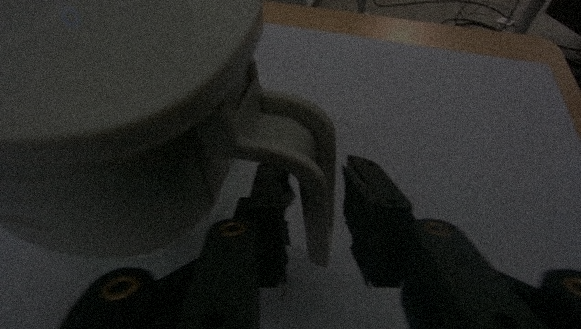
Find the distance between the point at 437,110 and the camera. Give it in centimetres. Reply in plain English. Around 22 centimeters.
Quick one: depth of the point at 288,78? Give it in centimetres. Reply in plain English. Estimated at 25 centimeters.
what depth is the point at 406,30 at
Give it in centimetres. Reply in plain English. The camera is 33 centimeters from the point at 406,30.
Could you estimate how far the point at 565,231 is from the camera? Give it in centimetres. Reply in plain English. 16 centimeters or so.
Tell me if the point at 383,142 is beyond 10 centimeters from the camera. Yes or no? yes
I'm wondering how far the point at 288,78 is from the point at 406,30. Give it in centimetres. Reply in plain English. I get 17 centimeters.
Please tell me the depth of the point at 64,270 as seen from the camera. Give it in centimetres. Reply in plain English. Somewhere near 15 centimeters.
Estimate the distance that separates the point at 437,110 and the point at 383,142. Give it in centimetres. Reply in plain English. approx 6 centimeters
